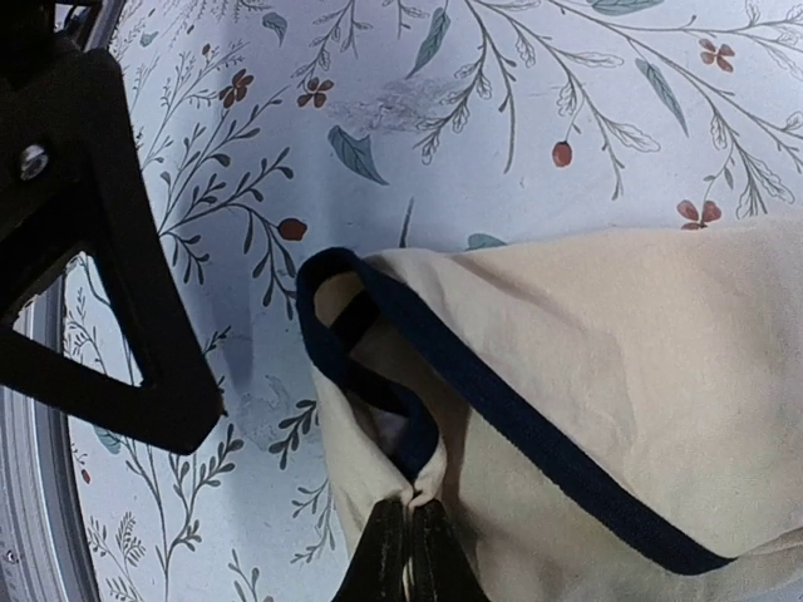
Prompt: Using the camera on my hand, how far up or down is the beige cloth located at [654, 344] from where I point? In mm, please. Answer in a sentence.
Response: In the tool frame, the up-or-down offset from the tool line to the beige cloth is 43 mm up.

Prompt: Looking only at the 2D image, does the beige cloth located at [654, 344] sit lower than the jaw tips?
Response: No.

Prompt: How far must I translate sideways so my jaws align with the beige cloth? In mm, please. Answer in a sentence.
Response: For the fingers to line up with the beige cloth, the hand should shift 54 mm to the right.

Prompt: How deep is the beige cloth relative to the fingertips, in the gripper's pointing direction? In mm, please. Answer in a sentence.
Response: Only counting the approach direction, the beige cloth is forward of the fingertip plane by 8 mm.

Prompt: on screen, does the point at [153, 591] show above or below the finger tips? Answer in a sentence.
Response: In the photo, the point at [153, 591] is below the finger tips.

